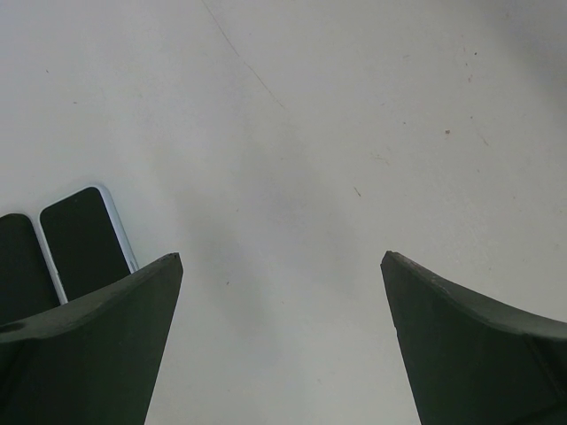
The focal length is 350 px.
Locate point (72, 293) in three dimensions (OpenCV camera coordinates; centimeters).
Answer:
(-20.7, 7.5, 33.1)

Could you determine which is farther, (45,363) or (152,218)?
(152,218)

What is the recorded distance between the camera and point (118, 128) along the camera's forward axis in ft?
1.173

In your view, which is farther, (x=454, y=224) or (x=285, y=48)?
(x=285, y=48)

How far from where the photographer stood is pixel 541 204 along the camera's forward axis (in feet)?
1.042

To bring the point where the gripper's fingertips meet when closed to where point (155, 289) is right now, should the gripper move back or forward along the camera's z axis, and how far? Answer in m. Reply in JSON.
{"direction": "back", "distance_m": 0.029}

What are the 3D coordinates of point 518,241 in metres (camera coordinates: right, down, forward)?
(0.214, 0.024, 0.316)

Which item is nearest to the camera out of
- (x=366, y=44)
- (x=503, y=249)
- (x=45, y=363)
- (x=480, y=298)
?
(x=45, y=363)

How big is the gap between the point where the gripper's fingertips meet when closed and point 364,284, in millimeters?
194

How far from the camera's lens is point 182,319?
0.331 m

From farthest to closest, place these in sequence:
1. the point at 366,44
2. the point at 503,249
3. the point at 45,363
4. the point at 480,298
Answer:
the point at 366,44, the point at 503,249, the point at 480,298, the point at 45,363

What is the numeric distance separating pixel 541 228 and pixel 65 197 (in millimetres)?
466

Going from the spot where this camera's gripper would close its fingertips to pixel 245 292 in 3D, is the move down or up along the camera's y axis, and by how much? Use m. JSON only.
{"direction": "down", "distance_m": 0.056}

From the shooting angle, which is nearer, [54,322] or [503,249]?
[54,322]

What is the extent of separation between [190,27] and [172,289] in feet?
1.068

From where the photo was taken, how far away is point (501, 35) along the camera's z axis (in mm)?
337

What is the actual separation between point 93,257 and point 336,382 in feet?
0.849

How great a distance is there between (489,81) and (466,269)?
0.604 feet

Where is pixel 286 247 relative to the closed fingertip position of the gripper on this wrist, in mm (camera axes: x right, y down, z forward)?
(2, 13, 182)

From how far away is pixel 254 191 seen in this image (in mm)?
339

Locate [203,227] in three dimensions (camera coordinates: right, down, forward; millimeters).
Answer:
(-82, 12, 339)

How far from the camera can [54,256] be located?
0.336 meters

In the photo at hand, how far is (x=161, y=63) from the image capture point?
362 mm

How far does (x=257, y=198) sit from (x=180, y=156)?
0.091 m

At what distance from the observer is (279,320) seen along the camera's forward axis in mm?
325

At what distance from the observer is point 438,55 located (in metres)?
0.339

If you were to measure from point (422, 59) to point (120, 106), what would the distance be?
312 mm
